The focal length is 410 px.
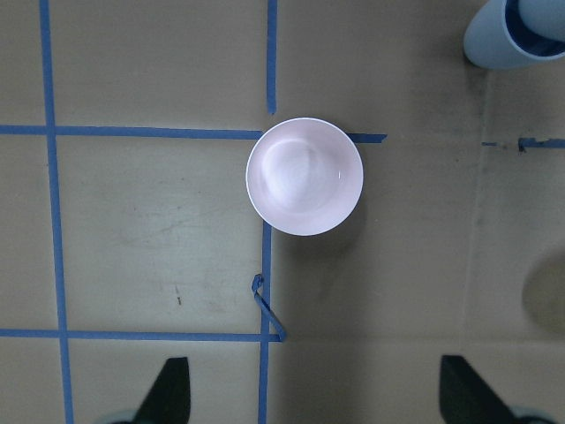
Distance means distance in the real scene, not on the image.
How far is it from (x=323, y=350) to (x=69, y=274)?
31.5cm

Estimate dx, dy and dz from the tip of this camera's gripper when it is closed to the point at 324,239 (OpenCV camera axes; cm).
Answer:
(3.2, -2.5, 31.3)

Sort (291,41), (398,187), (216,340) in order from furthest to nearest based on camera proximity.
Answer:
(216,340)
(398,187)
(291,41)

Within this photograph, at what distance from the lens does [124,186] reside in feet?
1.508

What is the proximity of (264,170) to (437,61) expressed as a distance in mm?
221

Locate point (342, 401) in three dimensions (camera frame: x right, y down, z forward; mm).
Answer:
(71, 238, 511)

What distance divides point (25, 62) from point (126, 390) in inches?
15.61

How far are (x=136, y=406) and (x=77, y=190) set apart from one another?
276 millimetres

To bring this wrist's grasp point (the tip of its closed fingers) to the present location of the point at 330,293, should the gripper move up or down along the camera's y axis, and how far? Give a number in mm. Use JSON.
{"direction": "down", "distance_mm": 39}

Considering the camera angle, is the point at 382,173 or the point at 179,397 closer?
the point at 179,397

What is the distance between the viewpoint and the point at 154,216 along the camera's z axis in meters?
0.466

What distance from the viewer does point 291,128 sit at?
1.389 ft

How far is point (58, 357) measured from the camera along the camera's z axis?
49.5 centimetres

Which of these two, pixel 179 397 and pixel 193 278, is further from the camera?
pixel 193 278

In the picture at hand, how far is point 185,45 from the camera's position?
0.435m

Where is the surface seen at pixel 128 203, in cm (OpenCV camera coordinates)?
(-17.9, -0.9, 46.3)

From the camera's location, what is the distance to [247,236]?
0.472 meters

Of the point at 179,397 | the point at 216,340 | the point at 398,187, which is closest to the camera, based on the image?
the point at 179,397

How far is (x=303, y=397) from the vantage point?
0.509 metres

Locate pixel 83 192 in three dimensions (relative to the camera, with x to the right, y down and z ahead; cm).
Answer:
(-22.9, -2.2, 46.0)

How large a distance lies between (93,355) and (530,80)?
59.6 cm

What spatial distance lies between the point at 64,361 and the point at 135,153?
0.892 feet

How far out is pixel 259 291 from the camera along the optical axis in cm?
48.4

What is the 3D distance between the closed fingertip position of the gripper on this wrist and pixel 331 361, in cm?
36.6

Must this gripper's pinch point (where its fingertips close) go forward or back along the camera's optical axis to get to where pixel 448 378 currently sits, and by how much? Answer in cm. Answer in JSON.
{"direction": "back", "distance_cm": 2.2}

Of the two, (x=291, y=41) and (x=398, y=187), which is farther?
(x=398, y=187)

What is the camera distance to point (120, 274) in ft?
1.567
